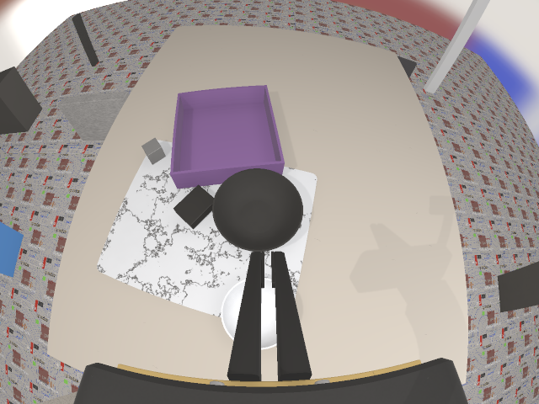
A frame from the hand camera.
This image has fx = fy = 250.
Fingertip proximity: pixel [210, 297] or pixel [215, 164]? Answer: pixel [210, 297]
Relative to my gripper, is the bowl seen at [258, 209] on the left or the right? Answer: left
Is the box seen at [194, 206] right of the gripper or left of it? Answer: left
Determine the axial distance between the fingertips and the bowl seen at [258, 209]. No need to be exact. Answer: ~303 mm
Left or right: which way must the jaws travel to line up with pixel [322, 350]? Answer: right
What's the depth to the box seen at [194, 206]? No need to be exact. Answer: ~463 mm
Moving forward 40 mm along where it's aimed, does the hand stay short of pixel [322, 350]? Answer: yes
